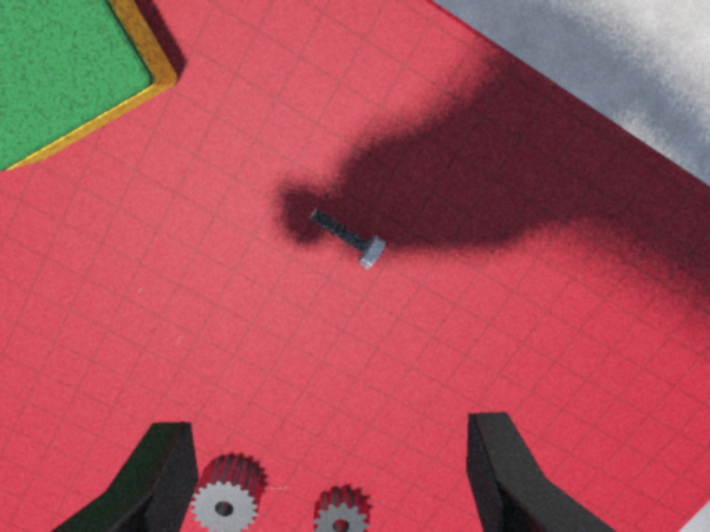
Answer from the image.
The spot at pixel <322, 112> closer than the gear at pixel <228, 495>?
yep

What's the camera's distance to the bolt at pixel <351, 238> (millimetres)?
The bolt at pixel <351, 238> sits about 244 mm away.

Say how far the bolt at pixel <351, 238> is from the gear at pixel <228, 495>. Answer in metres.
About 0.139 m, straight-line.

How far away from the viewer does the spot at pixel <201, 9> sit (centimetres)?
It's 22.5 cm away.

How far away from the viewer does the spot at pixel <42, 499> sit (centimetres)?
It's roughly 30.1 cm from the lens.

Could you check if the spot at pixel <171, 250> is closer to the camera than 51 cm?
yep

